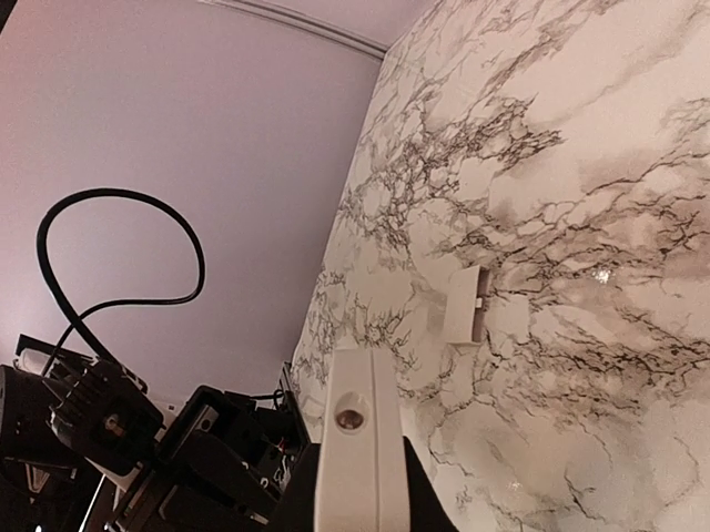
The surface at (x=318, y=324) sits 63.0 cm from the camera.
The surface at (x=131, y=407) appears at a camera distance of 12.2 cm.
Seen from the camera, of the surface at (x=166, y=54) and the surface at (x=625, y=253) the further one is the surface at (x=166, y=54).
